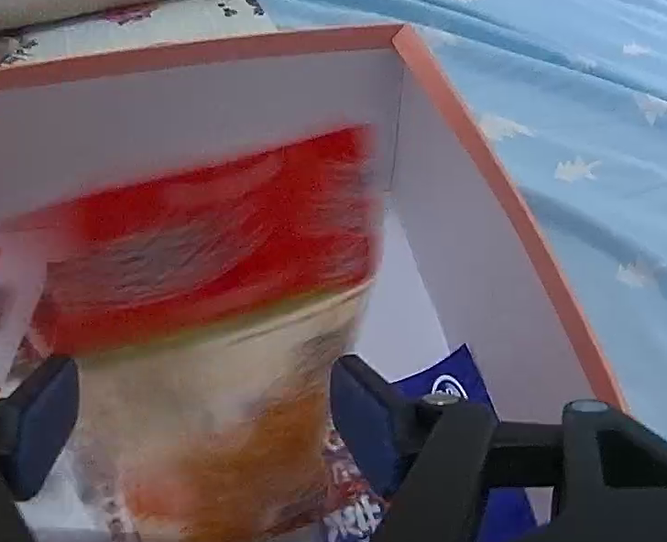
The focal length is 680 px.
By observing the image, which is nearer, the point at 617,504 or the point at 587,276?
the point at 617,504

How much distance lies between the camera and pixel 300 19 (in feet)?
1.83

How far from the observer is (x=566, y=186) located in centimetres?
43.0

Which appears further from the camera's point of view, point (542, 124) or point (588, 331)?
point (542, 124)

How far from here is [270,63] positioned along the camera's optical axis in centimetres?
34.6

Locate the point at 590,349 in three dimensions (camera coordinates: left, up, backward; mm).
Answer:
(-84, -26, -210)

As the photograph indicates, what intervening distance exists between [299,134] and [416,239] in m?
0.09

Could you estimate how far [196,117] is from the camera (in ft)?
1.18

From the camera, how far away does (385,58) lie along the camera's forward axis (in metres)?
0.36

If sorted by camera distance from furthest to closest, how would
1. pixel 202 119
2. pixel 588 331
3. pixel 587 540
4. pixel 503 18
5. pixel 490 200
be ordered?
pixel 503 18 > pixel 202 119 > pixel 490 200 > pixel 588 331 > pixel 587 540

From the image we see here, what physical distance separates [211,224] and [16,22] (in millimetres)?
497

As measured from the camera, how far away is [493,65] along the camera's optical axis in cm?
51.8

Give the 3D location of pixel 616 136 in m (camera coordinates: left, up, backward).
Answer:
(-0.213, 0.093, -0.468)

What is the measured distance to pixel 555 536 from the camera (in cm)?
6.4

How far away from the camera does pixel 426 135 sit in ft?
1.11

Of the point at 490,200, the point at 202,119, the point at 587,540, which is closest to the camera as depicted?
the point at 587,540

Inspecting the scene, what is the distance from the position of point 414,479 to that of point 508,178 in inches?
7.99

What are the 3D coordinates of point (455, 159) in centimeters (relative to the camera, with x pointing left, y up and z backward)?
(-5.7, 5.0, -30.5)

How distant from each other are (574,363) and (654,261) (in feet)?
0.68

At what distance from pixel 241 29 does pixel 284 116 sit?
21.3cm

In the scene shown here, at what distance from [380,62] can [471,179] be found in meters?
0.10

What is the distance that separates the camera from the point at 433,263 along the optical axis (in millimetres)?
359
